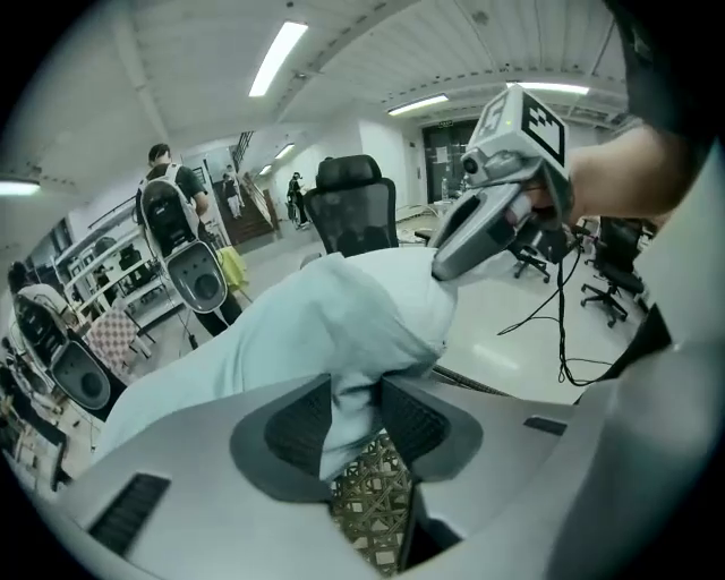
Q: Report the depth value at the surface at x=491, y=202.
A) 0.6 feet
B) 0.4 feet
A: B)
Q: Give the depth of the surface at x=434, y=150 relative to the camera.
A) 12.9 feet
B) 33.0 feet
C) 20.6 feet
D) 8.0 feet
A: A)
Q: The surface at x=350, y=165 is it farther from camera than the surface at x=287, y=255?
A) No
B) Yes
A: A)
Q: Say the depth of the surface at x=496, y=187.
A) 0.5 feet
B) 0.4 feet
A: B)
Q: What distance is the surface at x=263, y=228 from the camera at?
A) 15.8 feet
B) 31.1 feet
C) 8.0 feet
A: A)
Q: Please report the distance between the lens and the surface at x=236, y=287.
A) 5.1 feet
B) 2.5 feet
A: A)
